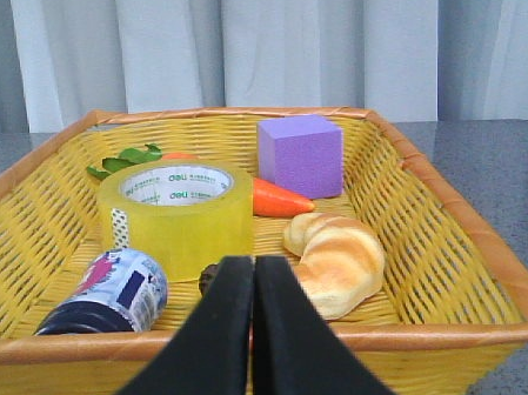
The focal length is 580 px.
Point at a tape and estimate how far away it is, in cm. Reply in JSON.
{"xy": [184, 212], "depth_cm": 36.5}
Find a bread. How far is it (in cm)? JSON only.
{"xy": [339, 270], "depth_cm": 32.2}
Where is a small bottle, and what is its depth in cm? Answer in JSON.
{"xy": [121, 293], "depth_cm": 27.6}
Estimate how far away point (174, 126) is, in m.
0.56
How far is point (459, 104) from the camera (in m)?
0.78
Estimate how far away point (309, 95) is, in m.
0.75
